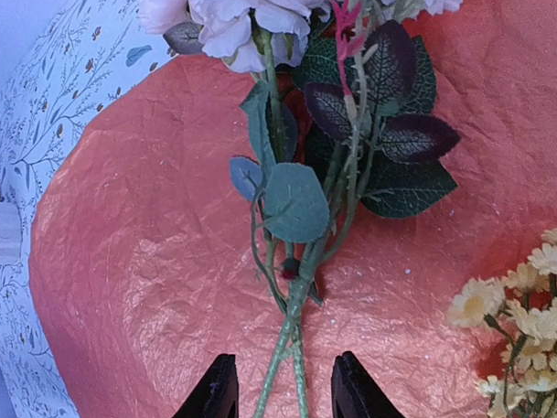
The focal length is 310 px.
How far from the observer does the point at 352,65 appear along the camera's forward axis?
9.9 cm

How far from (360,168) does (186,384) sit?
0.163m

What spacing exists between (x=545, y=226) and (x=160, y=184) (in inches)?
8.01

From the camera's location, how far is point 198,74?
0.179 metres

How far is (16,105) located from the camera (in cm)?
34.4

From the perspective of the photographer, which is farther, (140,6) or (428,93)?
(140,6)

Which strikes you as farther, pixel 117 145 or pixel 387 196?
pixel 117 145

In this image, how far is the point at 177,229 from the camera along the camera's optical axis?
176 mm

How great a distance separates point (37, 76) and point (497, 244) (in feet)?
1.678

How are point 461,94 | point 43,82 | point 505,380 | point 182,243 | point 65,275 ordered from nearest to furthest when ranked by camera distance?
1. point 505,380
2. point 461,94
3. point 182,243
4. point 65,275
5. point 43,82

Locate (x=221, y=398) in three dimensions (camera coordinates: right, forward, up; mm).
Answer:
(-15, 72, -51)

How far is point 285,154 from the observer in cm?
14.4

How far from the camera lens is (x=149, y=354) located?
17.6 cm

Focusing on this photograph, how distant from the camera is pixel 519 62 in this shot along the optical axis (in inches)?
4.17

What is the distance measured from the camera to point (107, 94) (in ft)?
0.744

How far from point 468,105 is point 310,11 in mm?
81

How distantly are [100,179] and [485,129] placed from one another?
22.1 centimetres

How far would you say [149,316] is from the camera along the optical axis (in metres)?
0.175

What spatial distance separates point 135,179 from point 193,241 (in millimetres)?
53

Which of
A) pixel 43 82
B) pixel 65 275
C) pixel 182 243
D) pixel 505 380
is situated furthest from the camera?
pixel 43 82

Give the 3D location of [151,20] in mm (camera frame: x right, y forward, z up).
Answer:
(-72, 143, 106)

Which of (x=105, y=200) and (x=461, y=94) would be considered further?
(x=105, y=200)

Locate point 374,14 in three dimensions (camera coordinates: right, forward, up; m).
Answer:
(0.036, 0.097, 0.073)
